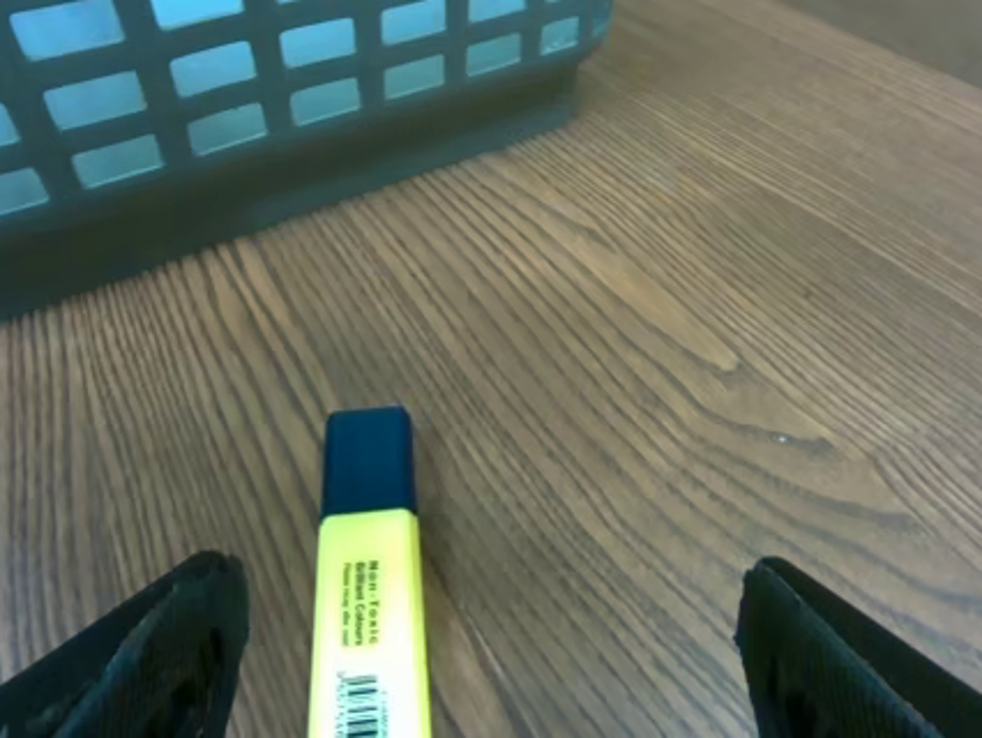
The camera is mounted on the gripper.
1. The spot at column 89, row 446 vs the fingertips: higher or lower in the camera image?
In the camera image, the spot at column 89, row 446 appears higher than the fingertips.
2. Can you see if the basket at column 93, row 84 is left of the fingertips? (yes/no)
yes
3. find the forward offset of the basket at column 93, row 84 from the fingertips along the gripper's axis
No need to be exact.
Estimated 6 in.
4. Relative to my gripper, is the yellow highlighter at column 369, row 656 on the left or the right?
The yellow highlighter at column 369, row 656? left.
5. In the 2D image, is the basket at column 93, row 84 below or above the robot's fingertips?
The basket at column 93, row 84 appears above the robot's fingertips in the 2D image.
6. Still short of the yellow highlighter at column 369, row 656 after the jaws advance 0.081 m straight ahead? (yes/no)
no
